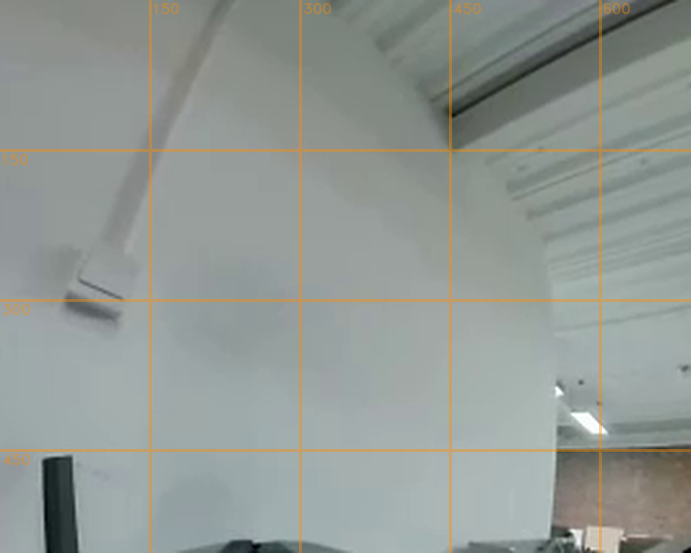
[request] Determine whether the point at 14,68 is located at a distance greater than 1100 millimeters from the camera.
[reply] no
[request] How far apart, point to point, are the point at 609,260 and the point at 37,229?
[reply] 2943 millimeters
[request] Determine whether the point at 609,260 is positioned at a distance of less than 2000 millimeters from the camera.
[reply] no
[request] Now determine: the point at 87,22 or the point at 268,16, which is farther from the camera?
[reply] the point at 268,16
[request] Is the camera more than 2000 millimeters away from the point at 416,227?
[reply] no
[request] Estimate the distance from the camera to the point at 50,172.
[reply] 505 millimeters
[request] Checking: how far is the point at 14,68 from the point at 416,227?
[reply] 1072 millimeters
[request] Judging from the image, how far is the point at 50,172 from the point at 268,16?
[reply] 842 millimeters
